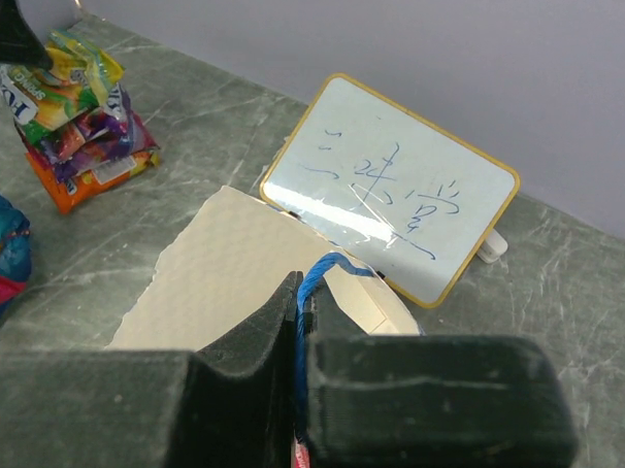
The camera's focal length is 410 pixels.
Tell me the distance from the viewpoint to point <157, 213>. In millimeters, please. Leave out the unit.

596

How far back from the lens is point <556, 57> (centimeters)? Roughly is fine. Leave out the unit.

48

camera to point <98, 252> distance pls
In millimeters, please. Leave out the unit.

559

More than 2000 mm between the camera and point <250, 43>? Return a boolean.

false

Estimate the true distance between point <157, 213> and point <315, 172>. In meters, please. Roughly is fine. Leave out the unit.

0.24

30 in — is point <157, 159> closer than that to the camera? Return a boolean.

true

